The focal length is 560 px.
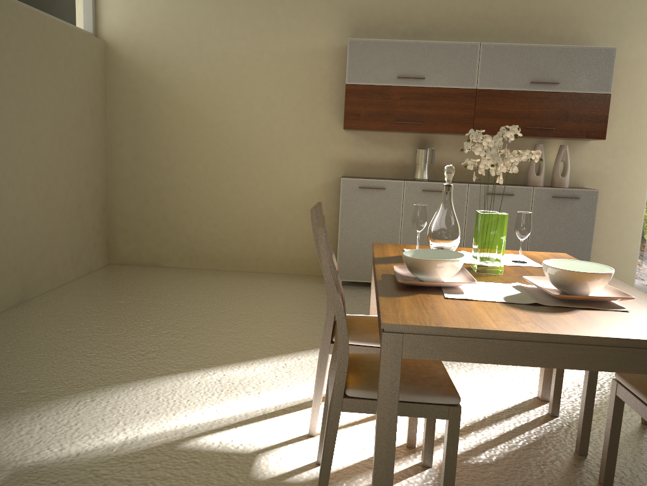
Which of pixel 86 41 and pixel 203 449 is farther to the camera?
pixel 86 41

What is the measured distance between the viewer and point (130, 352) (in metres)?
3.41

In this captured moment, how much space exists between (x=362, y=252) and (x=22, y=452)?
3.46 m

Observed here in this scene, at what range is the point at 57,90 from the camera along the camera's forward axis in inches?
182

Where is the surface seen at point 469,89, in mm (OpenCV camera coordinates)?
(1286, -1353, 4949)

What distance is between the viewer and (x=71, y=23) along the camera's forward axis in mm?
4995

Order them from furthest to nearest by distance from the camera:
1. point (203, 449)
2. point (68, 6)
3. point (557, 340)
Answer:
point (68, 6)
point (203, 449)
point (557, 340)

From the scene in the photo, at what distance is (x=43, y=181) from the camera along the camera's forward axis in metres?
4.49

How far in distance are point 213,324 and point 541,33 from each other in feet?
12.9

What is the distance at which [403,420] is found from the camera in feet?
8.83

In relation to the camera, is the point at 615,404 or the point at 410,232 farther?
the point at 410,232

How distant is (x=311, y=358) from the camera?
3.44 metres

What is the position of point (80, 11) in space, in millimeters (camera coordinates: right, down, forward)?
(-2232, -2122, 5149)

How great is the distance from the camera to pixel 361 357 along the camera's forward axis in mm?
2161

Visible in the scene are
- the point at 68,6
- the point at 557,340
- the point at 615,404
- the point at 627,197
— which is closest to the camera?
the point at 557,340

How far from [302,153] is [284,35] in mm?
1119

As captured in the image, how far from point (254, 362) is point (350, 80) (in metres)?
2.81

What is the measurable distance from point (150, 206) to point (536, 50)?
154 inches

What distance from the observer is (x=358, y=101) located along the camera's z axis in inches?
198

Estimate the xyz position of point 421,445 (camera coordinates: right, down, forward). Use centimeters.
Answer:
(43, 89, 247)

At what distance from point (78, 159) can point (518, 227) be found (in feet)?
13.2

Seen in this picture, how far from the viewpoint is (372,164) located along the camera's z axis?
5.45 metres

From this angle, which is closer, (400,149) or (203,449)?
(203,449)
